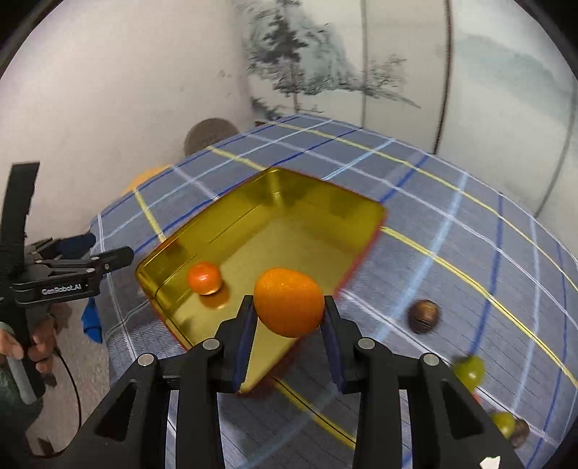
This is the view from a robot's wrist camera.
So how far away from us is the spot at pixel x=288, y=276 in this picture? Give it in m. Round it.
Around 0.11 meters.

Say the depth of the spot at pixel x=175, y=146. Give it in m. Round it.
Around 1.40 meters.

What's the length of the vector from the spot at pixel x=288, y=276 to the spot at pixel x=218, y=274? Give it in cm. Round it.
Around 13 centimeters.

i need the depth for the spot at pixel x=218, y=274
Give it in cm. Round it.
Around 22 centimeters.

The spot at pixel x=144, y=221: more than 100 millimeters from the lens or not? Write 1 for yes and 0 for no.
1

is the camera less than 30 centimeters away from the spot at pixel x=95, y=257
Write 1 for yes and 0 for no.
1

